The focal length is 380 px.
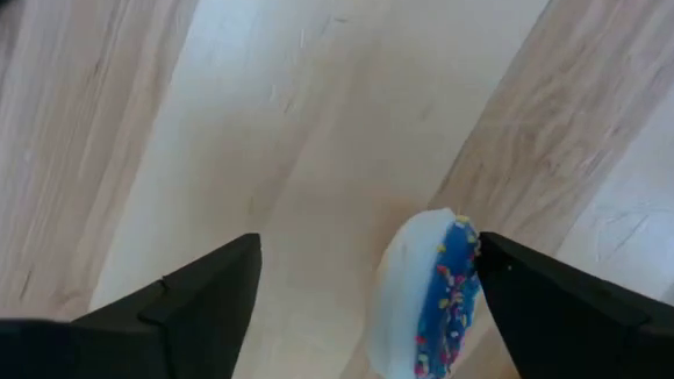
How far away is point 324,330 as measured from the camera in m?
0.13

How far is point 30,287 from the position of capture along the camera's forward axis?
0.13 m

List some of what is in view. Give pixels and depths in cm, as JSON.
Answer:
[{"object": "tilted blue donut", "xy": [435, 305], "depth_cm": 9.9}]

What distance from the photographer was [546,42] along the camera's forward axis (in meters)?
0.10

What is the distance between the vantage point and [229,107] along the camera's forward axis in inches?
4.28

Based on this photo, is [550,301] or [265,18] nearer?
[550,301]

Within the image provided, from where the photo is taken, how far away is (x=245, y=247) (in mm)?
95

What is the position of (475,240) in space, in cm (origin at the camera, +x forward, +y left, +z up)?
(10.5, -3.9, -1.4)

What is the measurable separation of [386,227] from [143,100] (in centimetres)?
8.2

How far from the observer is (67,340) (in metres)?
0.04

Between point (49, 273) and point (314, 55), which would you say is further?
point (49, 273)

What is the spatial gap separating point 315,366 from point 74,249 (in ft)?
0.30

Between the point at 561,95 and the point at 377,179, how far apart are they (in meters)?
0.06

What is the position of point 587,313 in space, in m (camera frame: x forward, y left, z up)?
(0.065, -0.044, -0.022)

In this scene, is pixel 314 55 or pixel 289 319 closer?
pixel 314 55

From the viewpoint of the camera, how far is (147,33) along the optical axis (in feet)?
0.34

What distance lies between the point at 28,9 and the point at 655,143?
0.18 metres

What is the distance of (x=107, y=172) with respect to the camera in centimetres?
11.5
